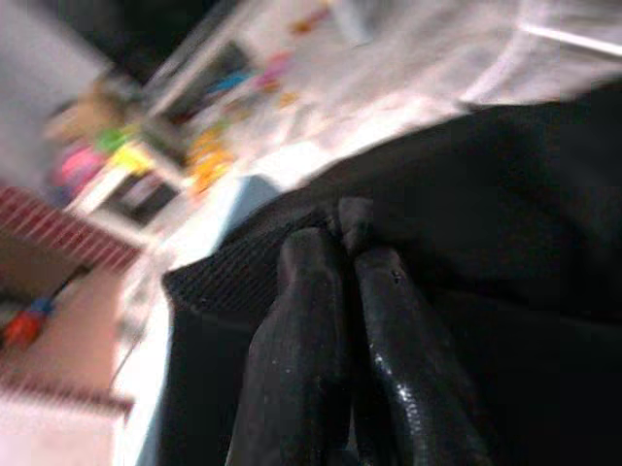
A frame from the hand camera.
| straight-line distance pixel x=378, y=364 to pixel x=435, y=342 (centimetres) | 0.9 |
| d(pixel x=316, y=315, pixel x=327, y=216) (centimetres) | 4.2 |
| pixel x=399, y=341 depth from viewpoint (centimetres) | 6.1 |
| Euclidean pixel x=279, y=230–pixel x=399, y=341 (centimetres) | 4.8 |
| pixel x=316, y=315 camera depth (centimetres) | 6.3 |
